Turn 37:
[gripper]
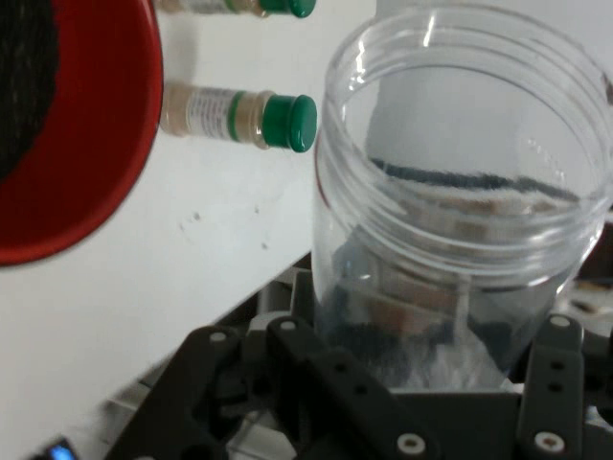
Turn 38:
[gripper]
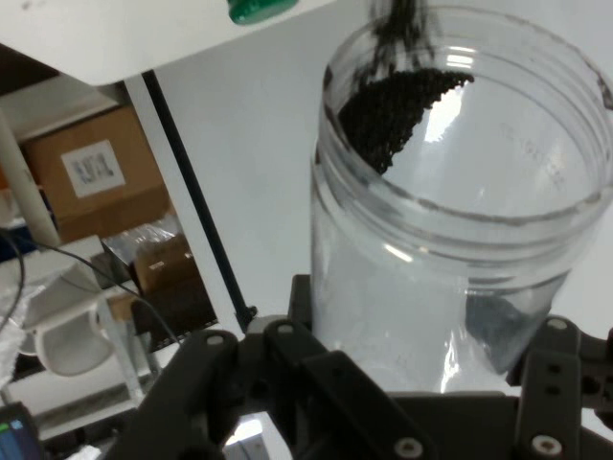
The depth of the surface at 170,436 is 102mm.
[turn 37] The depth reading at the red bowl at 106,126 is 286mm.
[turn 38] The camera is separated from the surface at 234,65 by 976mm.
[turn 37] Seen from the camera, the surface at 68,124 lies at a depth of 286mm.
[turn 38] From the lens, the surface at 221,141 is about 999mm away.
